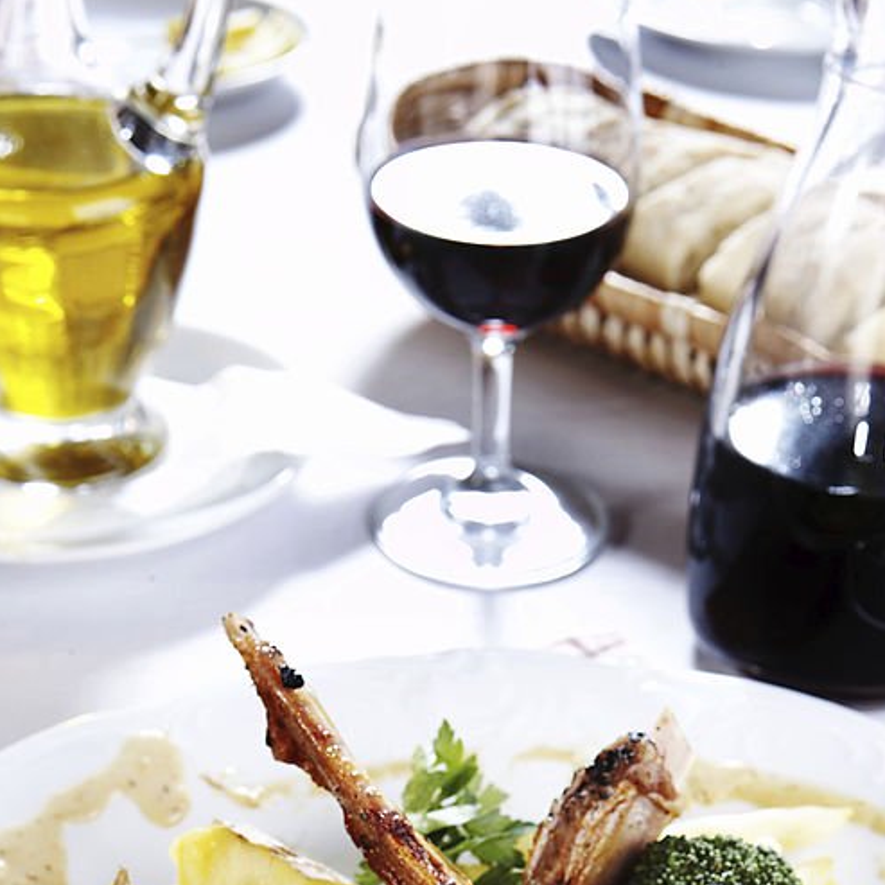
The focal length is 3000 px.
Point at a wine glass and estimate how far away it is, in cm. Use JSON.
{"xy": [496, 239], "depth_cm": 74.2}
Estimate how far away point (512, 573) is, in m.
0.799
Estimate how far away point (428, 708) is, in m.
0.698
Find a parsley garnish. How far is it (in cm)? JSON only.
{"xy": [465, 821], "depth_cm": 66.4}
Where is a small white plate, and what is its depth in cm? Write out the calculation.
Pixel: (157, 17)
Edge pixels: (90, 22), (295, 49)
Apparent size = sqrt((295 - 90)^2 + (49 - 22)^2) = 207 px
Actual size ≈ 7.1 cm
Depth = focal length * actual size / apparent size = 3000 * 7.1 / 207 = 102.9 cm
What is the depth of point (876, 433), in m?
0.697
